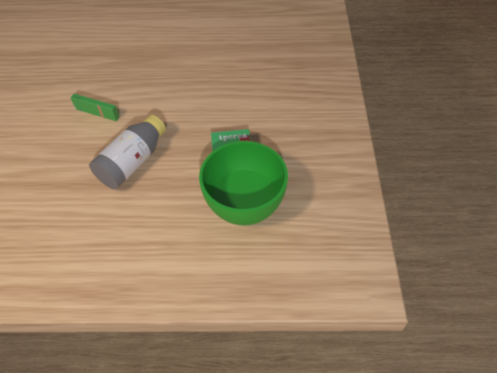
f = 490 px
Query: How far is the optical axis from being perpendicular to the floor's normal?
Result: 54 degrees
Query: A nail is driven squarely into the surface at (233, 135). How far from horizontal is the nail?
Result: 90 degrees
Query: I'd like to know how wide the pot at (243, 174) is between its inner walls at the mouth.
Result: 98 mm
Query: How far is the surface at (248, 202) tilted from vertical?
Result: 90 degrees
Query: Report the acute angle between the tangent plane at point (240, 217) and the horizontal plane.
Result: 83 degrees
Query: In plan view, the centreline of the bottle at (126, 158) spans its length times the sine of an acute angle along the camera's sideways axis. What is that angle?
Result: 35 degrees
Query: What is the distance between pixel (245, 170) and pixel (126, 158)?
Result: 153 mm
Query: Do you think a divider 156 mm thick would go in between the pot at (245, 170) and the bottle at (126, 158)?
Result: No
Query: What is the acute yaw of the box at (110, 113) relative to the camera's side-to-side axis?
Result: 22 degrees
